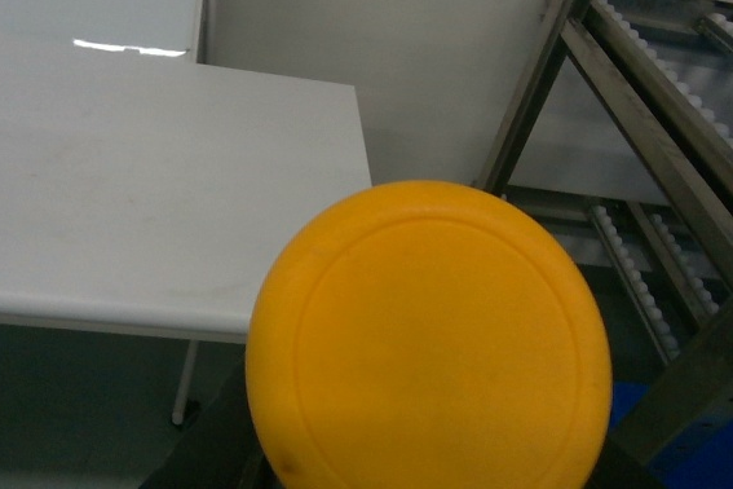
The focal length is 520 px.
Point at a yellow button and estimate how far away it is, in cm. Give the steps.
Location: (427, 340)
Opposite edges: (250, 335), (604, 335)
Apparent size = 604 - 250 = 354 px
Actual size ≈ 4.5 cm
Depth = focal length · actual size / apparent size = 520 · 4.5 / 354 = 6.6 cm
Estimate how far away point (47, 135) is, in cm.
58.7
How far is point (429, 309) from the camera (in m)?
0.065
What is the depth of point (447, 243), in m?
0.065
